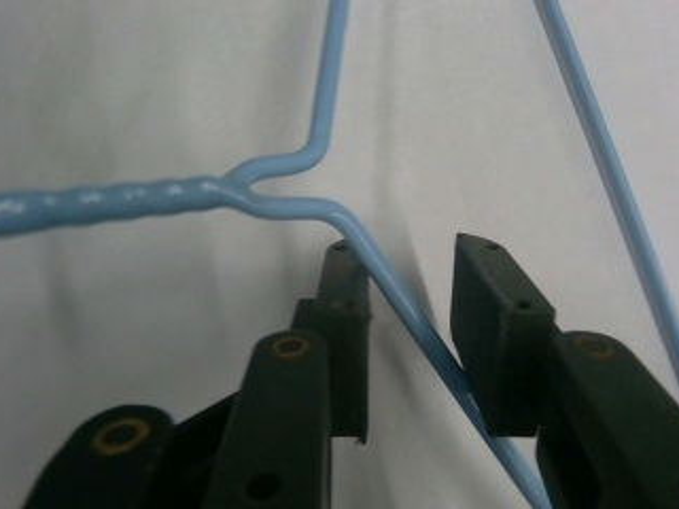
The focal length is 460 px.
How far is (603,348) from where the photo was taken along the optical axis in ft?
0.217

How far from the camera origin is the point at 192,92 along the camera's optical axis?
120 millimetres

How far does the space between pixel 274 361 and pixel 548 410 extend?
4.3 cm

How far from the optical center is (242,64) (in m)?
0.124

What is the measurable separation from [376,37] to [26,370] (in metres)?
0.120

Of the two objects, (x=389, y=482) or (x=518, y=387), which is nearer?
(x=518, y=387)

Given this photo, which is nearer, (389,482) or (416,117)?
(389,482)

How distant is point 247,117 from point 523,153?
7.9cm

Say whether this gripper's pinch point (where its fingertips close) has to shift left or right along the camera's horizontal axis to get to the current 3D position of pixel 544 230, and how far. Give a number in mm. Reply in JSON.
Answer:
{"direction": "right", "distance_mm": 43}

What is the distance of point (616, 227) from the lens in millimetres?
133

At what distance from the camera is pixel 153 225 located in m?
0.111

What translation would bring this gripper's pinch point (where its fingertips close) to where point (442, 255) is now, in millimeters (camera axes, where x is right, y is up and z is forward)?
(11, 6, 10)

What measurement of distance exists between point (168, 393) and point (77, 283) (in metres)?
0.032

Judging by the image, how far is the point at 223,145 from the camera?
0.388ft

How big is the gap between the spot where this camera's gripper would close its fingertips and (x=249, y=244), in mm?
39

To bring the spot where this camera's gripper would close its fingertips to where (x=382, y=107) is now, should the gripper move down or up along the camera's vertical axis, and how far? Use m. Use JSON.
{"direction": "up", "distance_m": 0.048}

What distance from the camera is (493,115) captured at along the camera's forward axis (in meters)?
0.134

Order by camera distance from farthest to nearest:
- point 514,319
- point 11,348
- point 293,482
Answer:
point 11,348
point 514,319
point 293,482

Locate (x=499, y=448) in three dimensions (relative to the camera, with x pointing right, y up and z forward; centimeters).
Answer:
(3.7, -4.5, 10.5)

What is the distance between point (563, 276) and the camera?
12.6 cm

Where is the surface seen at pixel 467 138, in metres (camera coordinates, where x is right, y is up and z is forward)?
(0.037, 0.033, 0.131)

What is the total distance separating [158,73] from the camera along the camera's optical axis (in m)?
0.120

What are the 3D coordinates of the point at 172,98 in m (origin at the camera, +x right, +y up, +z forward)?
(-0.042, 0.039, 0.119)

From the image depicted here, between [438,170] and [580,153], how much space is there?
0.157 feet

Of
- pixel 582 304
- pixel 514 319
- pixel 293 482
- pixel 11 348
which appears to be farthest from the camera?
pixel 582 304

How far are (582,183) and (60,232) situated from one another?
0.139 meters

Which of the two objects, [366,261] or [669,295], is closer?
[366,261]
